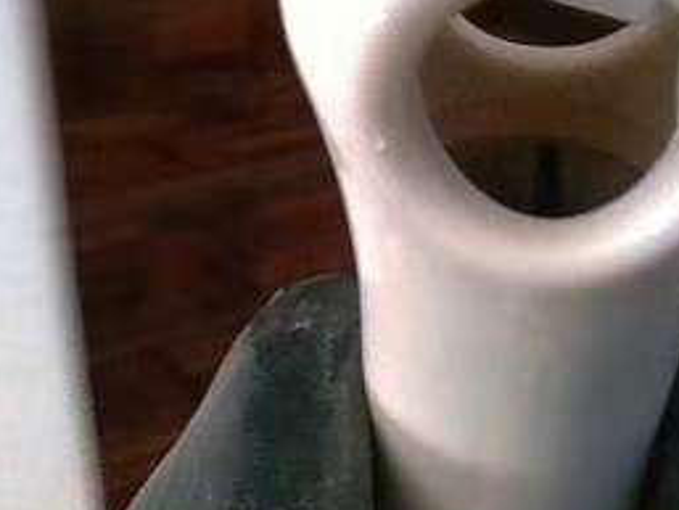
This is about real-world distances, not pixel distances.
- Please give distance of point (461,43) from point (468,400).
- 0.8 in.
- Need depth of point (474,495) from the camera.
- 2.7 in.
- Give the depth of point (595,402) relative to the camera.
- 2.5 in.
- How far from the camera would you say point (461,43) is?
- 2.4 in.
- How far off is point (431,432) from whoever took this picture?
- 2.7 in.
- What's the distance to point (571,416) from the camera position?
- 2.5 in.
